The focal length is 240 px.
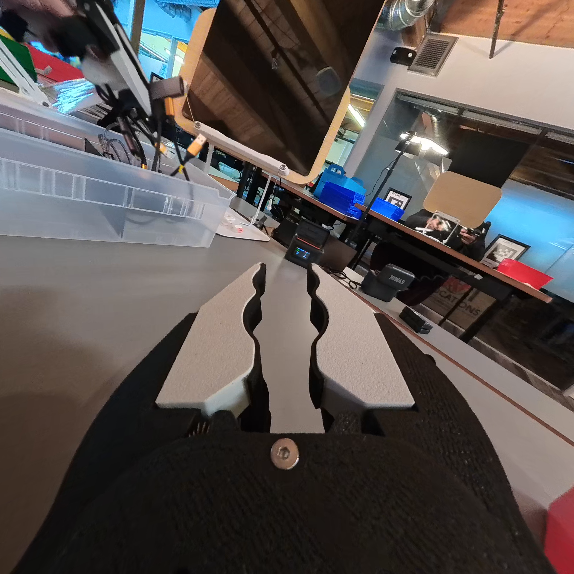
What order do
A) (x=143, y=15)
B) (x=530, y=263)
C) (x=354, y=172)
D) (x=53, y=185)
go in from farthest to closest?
1. (x=143, y=15)
2. (x=354, y=172)
3. (x=530, y=263)
4. (x=53, y=185)

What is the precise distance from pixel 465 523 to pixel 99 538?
0.062 metres

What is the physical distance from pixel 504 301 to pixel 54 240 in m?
2.116

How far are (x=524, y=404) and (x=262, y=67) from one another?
0.803m

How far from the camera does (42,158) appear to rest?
0.221 metres

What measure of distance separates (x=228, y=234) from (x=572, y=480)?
0.621 metres

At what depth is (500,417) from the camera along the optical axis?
0.344 meters

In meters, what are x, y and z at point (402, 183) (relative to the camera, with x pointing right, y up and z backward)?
(1.712, 1.527, -3.560)

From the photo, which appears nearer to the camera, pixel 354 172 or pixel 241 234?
pixel 241 234

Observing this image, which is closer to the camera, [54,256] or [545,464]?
[54,256]

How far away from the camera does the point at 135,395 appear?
6.5 centimetres

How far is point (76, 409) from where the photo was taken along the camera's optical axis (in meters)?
0.144

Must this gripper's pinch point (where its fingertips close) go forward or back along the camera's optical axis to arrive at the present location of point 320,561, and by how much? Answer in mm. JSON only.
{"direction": "back", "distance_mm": 116}

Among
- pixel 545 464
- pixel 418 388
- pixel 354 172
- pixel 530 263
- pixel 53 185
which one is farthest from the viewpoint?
pixel 354 172

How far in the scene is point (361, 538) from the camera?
4.0 centimetres

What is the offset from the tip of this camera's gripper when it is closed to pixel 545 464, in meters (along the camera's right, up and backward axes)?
(0.317, -0.231, -0.142)

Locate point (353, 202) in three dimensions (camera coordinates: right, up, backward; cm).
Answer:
(51.0, 64.5, -184.5)

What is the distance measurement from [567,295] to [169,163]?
13.583ft

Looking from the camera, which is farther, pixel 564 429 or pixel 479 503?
pixel 564 429

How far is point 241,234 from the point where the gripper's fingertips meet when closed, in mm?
418

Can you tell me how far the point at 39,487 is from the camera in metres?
0.113

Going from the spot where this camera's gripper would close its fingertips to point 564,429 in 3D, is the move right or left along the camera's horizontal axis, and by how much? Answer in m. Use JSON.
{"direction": "right", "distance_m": 0.463}

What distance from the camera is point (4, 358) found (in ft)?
0.496

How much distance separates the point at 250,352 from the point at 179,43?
7320 mm

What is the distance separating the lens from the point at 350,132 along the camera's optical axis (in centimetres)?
395.8

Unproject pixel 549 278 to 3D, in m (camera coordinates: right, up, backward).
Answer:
(1.579, 0.053, -1.451)

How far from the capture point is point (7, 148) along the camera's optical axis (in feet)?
0.666
